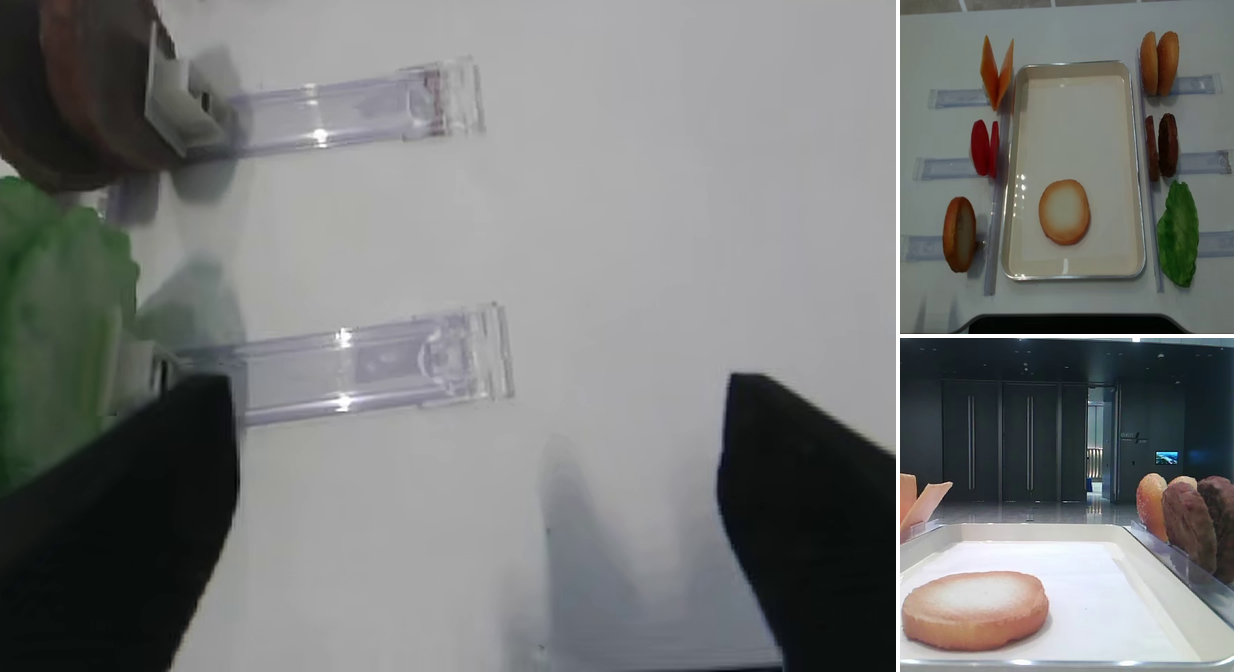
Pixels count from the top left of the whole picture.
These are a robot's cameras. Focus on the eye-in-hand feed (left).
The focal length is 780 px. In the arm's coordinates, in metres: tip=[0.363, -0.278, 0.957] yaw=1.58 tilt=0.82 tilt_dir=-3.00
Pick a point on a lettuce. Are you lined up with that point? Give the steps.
Lettuce: at (34, 338)
Spot straight below the gripper: (540, 537)
Offset right in the image: about -0.142 m
Offset up in the image: about 0.048 m
Image right, in the arm's axes = (cos(yaw), sin(yaw)) = (cos(1.58), sin(1.58)) = (-0.009, 1.000)
Image up, in the arm's axes = (-sin(yaw), cos(yaw)) = (-1.000, -0.009)
Move = offset right * image right + offset up * image up = -0.142 * (-0.009, 1.000) + 0.048 * (-1.000, -0.009) = (-0.047, -0.142) m
Goal = tip + move = (0.363, -0.278) + (-0.047, -0.142) = (0.316, -0.420) m
Distance to move = sqrt((-0.047)^2 + (-0.142)^2) = 0.150 m
Lined up (within 0.02 m)? 0.150 >= 0.02, so no
